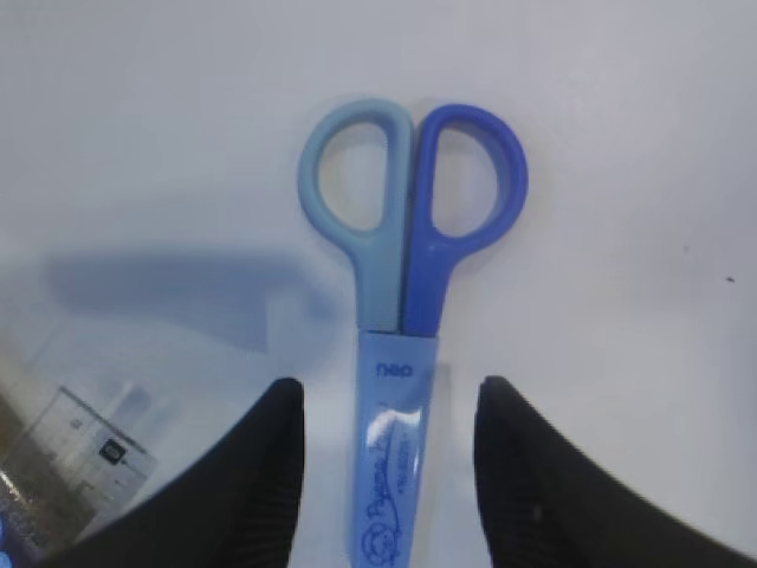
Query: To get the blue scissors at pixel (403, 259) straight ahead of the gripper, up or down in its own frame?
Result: up
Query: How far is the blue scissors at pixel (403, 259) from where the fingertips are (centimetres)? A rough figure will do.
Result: 4
